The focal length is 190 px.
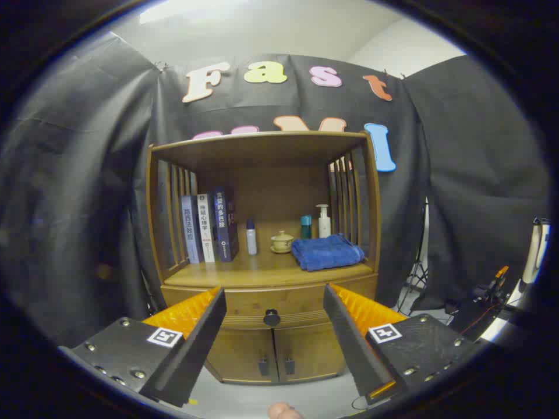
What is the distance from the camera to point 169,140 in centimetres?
79.2

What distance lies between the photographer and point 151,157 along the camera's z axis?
1.273ft

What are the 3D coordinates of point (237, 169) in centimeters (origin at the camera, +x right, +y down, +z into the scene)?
(-16.8, -18.7, 73.7)

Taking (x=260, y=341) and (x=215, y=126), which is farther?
(x=215, y=126)

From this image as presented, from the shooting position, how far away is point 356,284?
400 mm

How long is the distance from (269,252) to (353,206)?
0.35 meters

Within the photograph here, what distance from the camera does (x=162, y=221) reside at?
0.75 meters

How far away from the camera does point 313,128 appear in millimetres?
826

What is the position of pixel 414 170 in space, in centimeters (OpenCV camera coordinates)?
(77.1, -26.3, 87.4)

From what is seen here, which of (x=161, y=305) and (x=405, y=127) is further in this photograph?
(x=405, y=127)

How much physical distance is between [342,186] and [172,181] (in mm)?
604

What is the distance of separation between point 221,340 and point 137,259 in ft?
1.93

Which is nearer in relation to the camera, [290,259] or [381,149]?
[290,259]

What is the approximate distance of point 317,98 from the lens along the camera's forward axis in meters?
0.85

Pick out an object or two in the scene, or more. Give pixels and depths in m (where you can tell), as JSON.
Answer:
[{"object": "lidded cup", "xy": [282, 241], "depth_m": 0.643}, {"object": "countertop", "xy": [254, 269], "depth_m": 0.510}, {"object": "wooden cabinet", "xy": [172, 198]}, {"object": "folded blue towel", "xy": [326, 251], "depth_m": 0.481}, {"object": "pump bottle", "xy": [324, 221], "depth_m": 0.680}, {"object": "small spray bottle", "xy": [251, 237], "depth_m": 0.655}]

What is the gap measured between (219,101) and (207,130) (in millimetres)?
215

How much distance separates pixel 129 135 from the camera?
629 millimetres

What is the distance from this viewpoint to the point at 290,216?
2.495 feet
